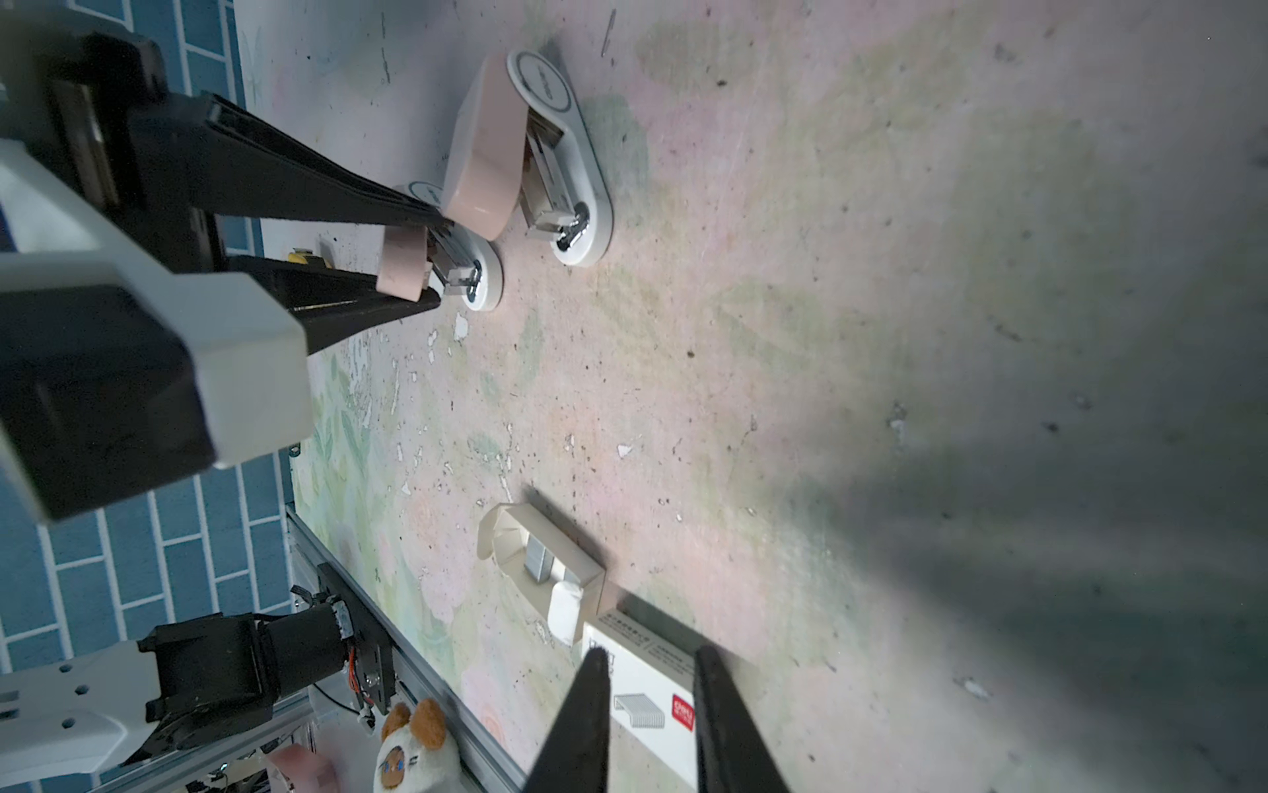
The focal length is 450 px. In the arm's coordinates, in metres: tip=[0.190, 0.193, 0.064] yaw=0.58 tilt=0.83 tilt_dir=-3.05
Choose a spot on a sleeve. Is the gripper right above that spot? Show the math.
Sleeve: pixel (644, 714)
Spot straight below the gripper: (762, 582)
Error right in the picture: about -0.033 m
Error up in the picture: about -0.048 m
Picture right, in the arm's axes = (cos(yaw), sin(yaw)) = (cos(0.58), sin(0.58)) = (0.836, 0.548)
Picture up, in the arm's axes = (-sin(yaw), cos(yaw)) = (-0.548, 0.836)
Move = error right * picture right + error up * picture up = -0.033 * (0.836, 0.548) + (-0.048) * (-0.548, 0.836) = (-0.001, -0.058) m
Target = tip + move = (0.190, 0.193) + (-0.001, -0.058) = (0.189, 0.135) m
Length of the move = sqrt((-0.001)^2 + (-0.058)^2) = 0.058 m
Lined up (within 0.02 m)? 0.058 >= 0.02, so no
